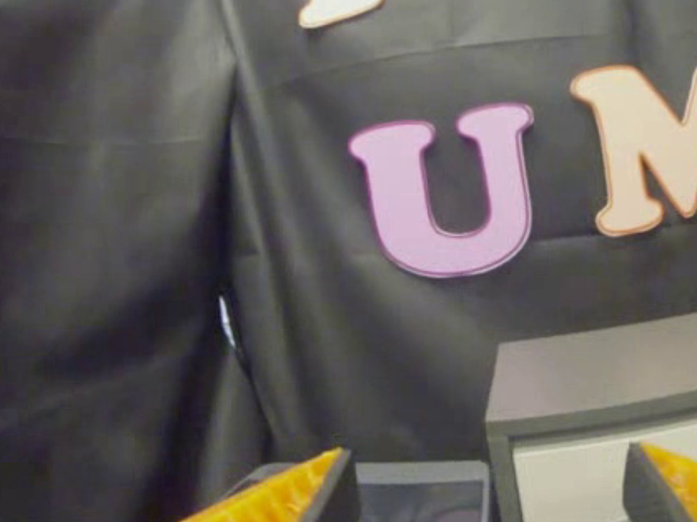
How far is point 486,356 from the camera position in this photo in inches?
30.89

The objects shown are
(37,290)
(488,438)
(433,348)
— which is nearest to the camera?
(488,438)

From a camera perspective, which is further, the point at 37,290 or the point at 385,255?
the point at 385,255

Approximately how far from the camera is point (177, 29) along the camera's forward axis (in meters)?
0.899

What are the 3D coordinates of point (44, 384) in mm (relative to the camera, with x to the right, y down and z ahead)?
(-373, 167, 560)

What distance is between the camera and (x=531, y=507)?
0.326 meters

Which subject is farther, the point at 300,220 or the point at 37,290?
the point at 300,220

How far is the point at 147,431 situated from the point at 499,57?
820mm

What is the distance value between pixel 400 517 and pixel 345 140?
0.640m

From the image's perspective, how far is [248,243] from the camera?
893 millimetres

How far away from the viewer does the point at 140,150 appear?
0.783 meters

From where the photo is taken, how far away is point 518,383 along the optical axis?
0.416 meters

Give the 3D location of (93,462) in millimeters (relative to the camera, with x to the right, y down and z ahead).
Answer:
(-339, 285, 591)

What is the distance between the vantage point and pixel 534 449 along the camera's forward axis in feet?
1.064

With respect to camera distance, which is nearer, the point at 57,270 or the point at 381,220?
the point at 57,270

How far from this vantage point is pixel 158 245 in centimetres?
77.4

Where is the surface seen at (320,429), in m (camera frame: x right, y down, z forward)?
(-0.060, 0.320, 0.876)

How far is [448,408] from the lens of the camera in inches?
31.72

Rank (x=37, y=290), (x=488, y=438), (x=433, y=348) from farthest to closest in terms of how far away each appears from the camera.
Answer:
(x=433, y=348)
(x=37, y=290)
(x=488, y=438)

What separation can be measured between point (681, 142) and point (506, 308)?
38.9cm

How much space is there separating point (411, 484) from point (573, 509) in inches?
14.64

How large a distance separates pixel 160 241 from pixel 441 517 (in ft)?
1.847

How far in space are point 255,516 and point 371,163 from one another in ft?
2.553
